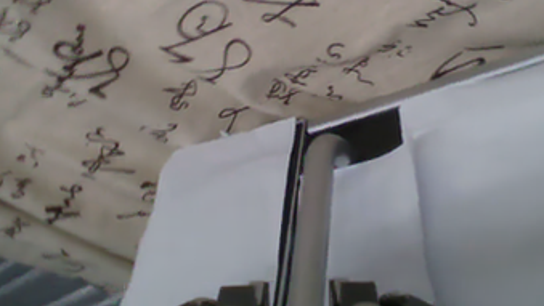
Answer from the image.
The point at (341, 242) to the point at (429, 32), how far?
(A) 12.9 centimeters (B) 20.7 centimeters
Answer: A
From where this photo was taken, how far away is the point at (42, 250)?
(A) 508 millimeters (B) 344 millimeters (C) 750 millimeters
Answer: A
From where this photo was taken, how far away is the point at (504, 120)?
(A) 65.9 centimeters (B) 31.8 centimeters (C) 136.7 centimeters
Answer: B
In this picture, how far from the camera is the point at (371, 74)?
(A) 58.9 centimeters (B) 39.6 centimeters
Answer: B
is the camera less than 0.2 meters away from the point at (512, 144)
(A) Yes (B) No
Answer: B
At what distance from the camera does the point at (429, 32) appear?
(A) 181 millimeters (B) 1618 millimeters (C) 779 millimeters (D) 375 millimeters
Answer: D
